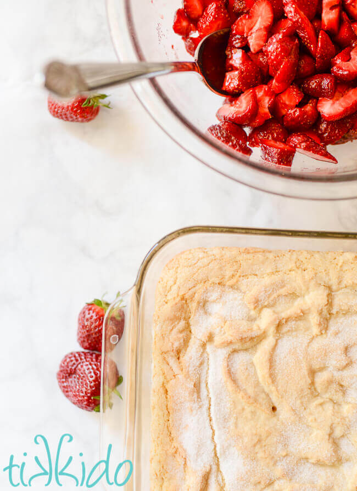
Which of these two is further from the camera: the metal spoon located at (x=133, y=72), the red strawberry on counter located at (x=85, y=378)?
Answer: red strawberry on counter
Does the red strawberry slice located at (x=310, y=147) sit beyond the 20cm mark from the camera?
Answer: yes
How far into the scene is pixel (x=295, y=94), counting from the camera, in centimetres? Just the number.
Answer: 48.0
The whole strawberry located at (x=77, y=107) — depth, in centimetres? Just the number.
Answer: 55.7
